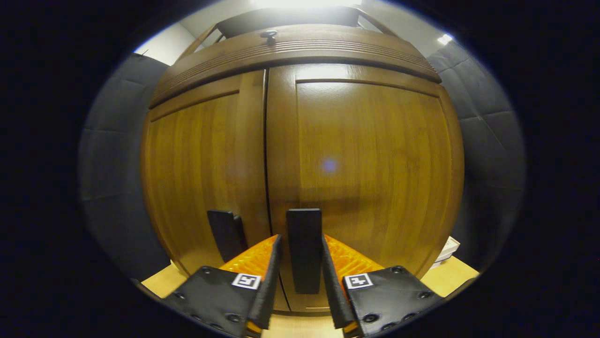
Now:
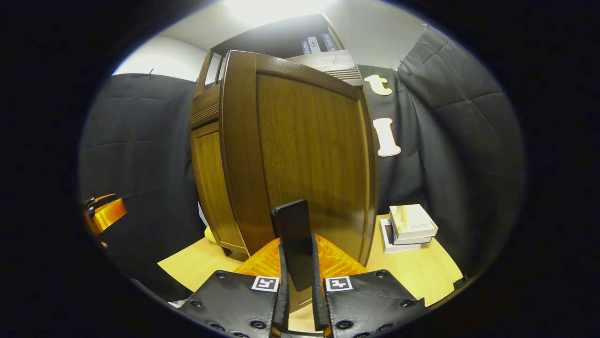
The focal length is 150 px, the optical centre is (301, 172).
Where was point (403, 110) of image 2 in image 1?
hidden
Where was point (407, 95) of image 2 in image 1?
hidden
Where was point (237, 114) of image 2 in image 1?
moved
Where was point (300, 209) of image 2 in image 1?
moved
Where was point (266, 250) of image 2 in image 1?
on the gripper
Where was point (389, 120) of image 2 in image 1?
hidden
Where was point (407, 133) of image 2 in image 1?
hidden
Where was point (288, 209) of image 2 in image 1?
moved
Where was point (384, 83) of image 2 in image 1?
hidden
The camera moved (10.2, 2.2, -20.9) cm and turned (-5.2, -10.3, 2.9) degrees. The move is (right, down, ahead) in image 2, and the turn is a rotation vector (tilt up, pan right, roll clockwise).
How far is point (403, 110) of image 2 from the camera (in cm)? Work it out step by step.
Same point in image 1: hidden, so can't triangulate
Estimated depth ≈ 91.0 cm
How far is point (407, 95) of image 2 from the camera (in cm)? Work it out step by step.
Same point in image 1: hidden, so can't triangulate
Estimated depth ≈ 85.8 cm
